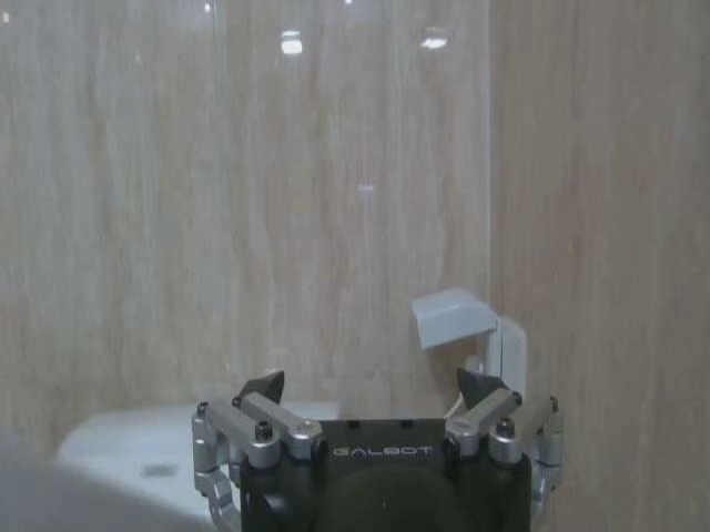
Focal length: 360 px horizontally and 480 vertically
Along the viewing direction, how far away is the point at (615, 371)?
33 cm

The point at (330, 174) and the point at (570, 215): which is further from the camera?
the point at (330, 174)

Depth-wise, which is further back, the point at (609, 345) or the point at (553, 122)?
the point at (553, 122)

Looking at this photo, what's the depth of the point at (161, 307)?
65 cm

I'd like to know the distance between the point at (570, 215) and the point at (161, 307).
66 cm

Report the depth value at the point at (595, 141).
35 cm

